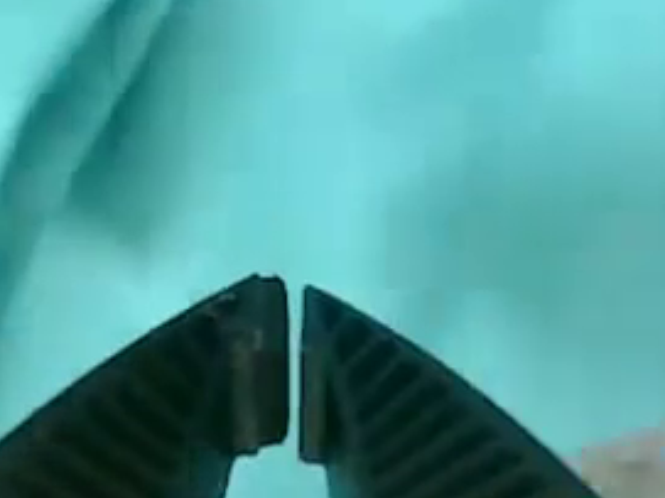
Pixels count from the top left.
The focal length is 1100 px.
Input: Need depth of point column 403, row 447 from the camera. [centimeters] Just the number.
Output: 10.7
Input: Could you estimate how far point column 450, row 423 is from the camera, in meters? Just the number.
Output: 0.110
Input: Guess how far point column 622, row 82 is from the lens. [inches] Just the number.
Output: 6.4
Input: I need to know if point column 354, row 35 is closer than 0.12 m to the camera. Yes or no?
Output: no
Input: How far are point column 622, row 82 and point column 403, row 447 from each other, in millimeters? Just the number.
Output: 80
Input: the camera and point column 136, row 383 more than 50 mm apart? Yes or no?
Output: yes
